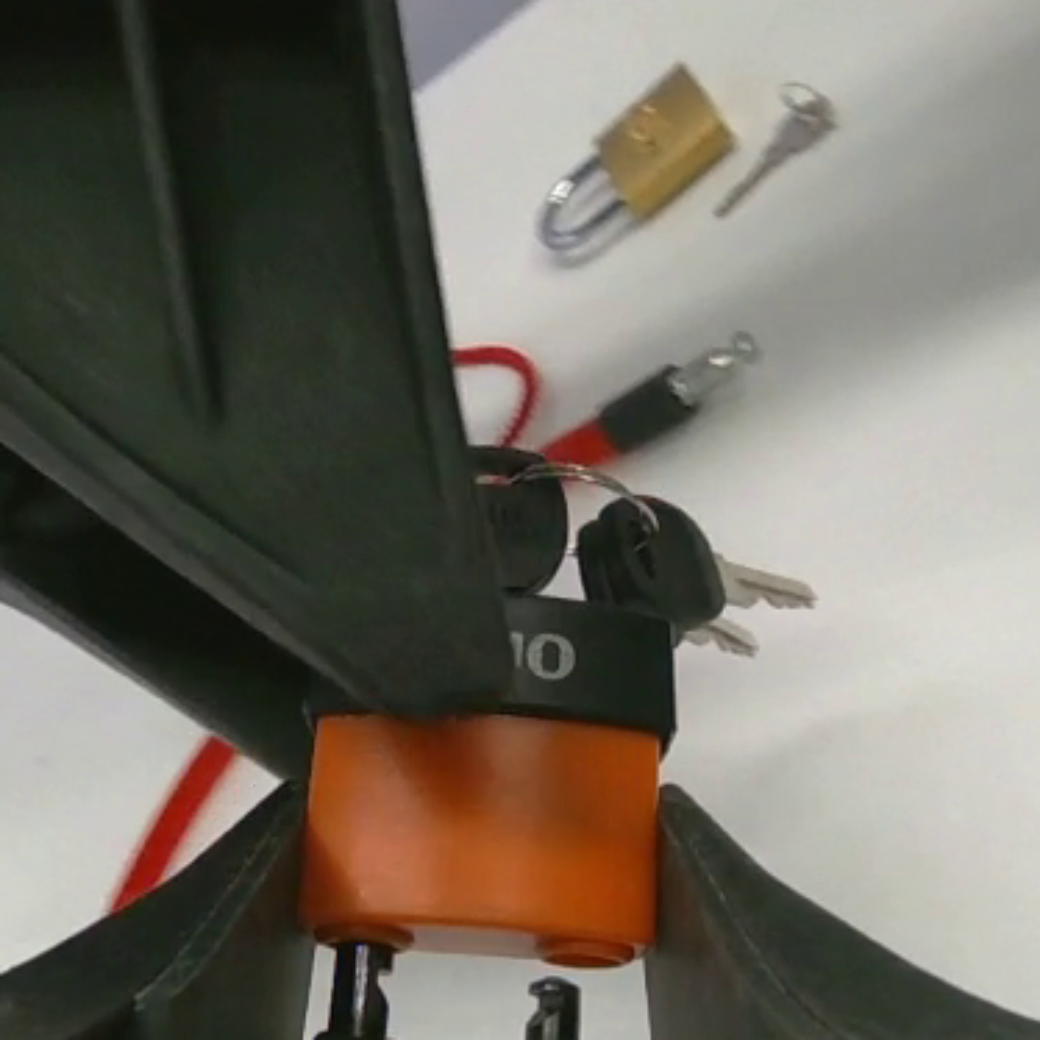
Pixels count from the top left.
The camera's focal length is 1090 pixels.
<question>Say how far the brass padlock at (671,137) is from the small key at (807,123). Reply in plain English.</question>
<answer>The Euclidean distance from the brass padlock at (671,137) to the small key at (807,123) measures 4.5 cm.</answer>
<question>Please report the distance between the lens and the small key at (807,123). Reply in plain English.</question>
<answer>Along the camera's viewing axis, the small key at (807,123) is 32.6 cm out.</answer>
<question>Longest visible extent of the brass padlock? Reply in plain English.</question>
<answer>At full length, the brass padlock measures close to 7.3 cm.</answer>
